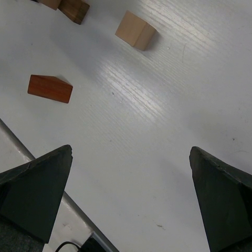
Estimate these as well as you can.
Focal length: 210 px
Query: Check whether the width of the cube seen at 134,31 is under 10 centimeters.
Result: yes
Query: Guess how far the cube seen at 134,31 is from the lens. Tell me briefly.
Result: Roughly 22.8 centimeters from the viewpoint.
